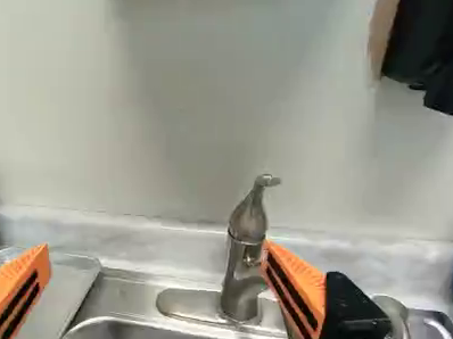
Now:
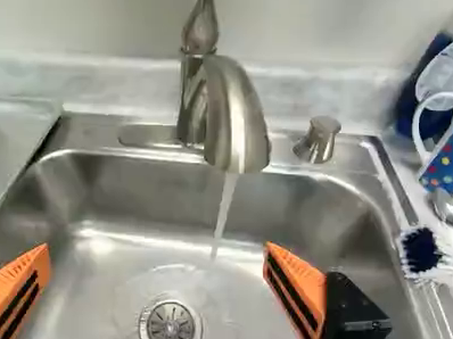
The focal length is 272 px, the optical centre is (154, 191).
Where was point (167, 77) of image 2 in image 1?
[210, 242]
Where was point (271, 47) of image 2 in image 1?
[312, 220]
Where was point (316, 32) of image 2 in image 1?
[357, 210]
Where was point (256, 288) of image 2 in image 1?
out of view
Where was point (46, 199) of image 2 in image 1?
out of view
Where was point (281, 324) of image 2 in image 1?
out of view
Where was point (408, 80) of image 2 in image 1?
out of view
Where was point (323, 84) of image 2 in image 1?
[373, 258]
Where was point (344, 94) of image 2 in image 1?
[397, 268]
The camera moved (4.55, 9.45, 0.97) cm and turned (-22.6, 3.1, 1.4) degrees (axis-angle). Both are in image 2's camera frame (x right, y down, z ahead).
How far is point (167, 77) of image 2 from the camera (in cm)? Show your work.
Same point in image 1: (210, 242)
Lens distortion: small
Corrected for the turn = (210, 242) rotated by (22.6, -3.1, -1.4) degrees = (195, 132)
Parallax in y = 132 - 77 = 55 px
Pixels from centre = 132 - 191 = -59 px
Depth = (focal length × move down - pixels from centre × move ahead) / parallax = (272 × 9.45 - (-59) × 0.97) / 55 = (2570.4 - (-57.23)) / 55 = 2627.63 / 55 = 47.8 cm
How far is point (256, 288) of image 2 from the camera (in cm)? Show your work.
Same point in image 1: out of view, so can't triangulate
Depth ≈ 51.1 cm
